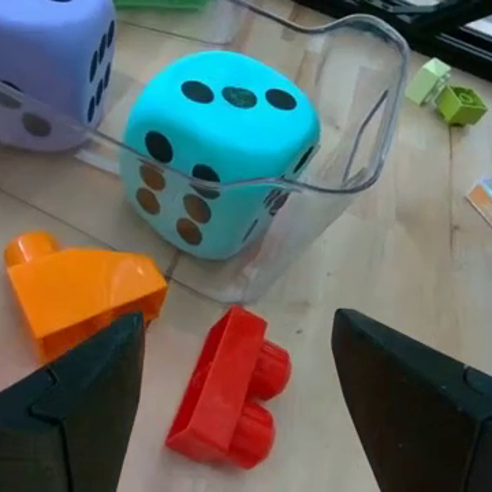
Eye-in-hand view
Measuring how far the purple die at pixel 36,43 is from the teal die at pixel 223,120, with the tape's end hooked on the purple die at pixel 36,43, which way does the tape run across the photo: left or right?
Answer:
right
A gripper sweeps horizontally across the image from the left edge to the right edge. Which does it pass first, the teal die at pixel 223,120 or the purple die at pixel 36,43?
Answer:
the purple die
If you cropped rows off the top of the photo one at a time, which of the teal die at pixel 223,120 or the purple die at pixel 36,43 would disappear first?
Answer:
the purple die
